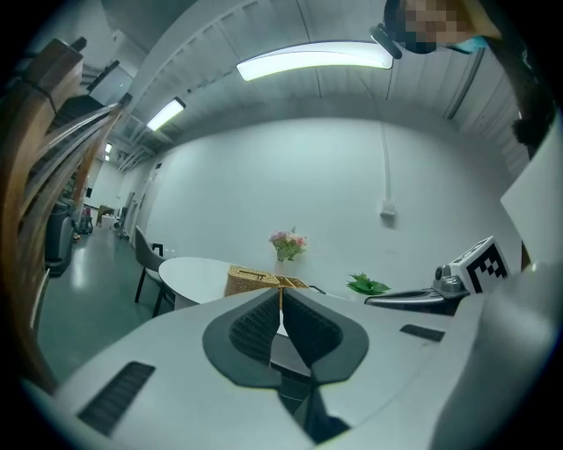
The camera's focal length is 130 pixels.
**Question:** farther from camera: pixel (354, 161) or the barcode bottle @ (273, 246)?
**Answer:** not visible

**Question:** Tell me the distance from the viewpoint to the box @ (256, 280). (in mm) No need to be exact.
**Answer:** 416

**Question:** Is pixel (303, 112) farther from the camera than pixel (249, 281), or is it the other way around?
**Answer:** pixel (303, 112)

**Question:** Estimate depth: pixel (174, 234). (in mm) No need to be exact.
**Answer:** 1408

